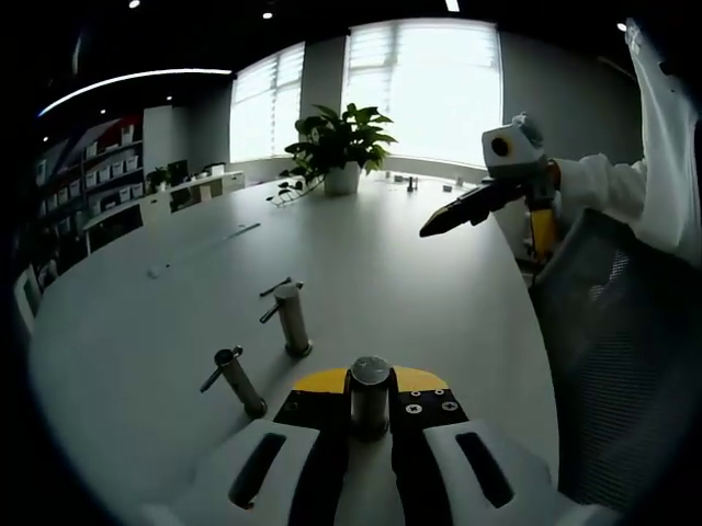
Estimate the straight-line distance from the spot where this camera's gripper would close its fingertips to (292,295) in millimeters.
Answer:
85

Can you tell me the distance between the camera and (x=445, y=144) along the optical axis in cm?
203.0

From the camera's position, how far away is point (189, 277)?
289 millimetres

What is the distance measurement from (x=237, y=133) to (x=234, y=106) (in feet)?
1.839

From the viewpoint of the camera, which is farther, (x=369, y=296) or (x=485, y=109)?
(x=485, y=109)

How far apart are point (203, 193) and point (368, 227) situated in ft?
11.506

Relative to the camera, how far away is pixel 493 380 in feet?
0.544

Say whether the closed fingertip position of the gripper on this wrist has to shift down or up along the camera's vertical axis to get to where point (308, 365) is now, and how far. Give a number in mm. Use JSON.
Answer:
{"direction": "down", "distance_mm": 26}

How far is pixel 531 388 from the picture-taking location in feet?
0.493

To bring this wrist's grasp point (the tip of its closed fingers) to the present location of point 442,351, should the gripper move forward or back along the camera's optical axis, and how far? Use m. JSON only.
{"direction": "forward", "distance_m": 0.086}

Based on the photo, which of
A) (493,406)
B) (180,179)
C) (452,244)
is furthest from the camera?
(180,179)

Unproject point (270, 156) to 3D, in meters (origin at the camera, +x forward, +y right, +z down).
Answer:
(2.934, -1.423, -1.653)

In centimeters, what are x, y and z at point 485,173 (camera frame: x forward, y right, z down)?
(195.4, 118.1, -93.6)

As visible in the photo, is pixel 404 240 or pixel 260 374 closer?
pixel 260 374

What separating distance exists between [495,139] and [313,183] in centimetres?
87.4

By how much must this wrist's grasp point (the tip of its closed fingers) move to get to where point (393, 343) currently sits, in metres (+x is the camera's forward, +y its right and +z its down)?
(0.095, 0.022, 0.013)

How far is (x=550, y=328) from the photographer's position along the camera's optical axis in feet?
0.734

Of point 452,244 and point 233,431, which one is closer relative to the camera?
point 233,431

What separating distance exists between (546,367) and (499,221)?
232.3cm

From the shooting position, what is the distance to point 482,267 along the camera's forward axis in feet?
1.165

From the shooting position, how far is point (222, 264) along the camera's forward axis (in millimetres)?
333

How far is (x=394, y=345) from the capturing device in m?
0.209

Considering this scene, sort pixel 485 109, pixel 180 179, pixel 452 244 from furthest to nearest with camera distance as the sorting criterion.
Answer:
1. pixel 180 179
2. pixel 485 109
3. pixel 452 244

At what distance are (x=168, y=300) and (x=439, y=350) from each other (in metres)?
0.351

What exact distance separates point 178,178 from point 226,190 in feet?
3.198

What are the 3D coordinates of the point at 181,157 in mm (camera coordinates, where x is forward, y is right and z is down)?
(3437, -4073, -2435)

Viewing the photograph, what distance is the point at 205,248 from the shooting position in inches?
15.40
